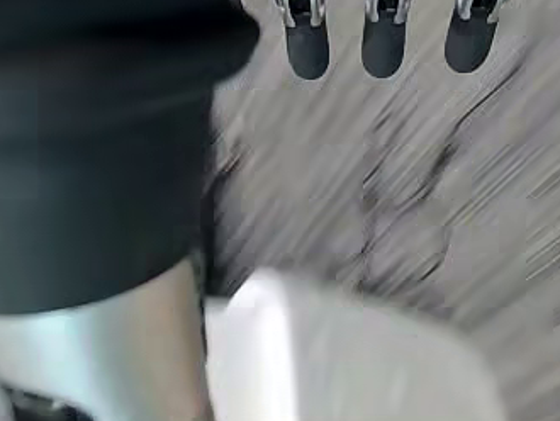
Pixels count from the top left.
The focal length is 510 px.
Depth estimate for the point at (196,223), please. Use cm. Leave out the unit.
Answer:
9.8
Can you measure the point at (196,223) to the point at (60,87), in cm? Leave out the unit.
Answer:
3.8
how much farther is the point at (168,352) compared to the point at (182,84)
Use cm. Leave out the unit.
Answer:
3.4
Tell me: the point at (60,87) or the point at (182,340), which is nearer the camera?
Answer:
point at (60,87)
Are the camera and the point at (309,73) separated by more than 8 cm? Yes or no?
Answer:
Yes
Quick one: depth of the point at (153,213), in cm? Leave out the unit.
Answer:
8.7
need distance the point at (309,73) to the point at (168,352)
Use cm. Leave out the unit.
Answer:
10.5
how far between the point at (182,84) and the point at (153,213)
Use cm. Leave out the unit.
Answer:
2.4
